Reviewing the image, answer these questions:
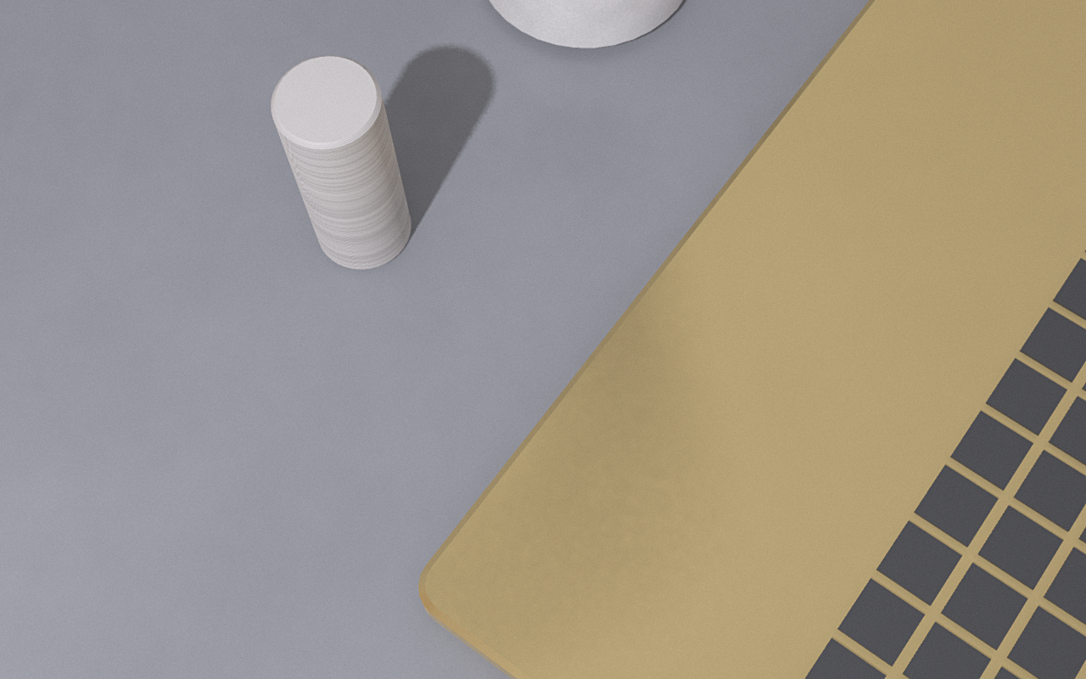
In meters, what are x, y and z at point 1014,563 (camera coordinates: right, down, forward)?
(0.122, 0.058, 0.353)

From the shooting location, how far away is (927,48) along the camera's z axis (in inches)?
16.47

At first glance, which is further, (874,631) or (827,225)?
(827,225)

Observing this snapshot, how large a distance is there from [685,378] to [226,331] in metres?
0.134

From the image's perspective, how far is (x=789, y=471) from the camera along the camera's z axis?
365 mm

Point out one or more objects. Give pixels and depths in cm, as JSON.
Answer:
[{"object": "cylinder", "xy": [343, 159], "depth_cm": 34.9}]

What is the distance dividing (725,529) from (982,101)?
15.6cm

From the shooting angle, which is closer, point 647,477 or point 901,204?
point 647,477

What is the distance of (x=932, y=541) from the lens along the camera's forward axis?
14.01 inches

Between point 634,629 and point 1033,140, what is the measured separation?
0.618 feet

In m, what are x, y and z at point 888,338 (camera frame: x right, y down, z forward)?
(0.096, 0.000, 0.380)

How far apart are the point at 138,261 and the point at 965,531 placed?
0.813 feet

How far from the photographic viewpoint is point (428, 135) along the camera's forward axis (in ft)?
1.391

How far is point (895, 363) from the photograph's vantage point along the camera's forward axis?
37.7cm

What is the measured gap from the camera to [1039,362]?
376mm

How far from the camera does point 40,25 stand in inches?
17.49

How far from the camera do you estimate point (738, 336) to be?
38.1 centimetres

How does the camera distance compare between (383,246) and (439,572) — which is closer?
(439,572)
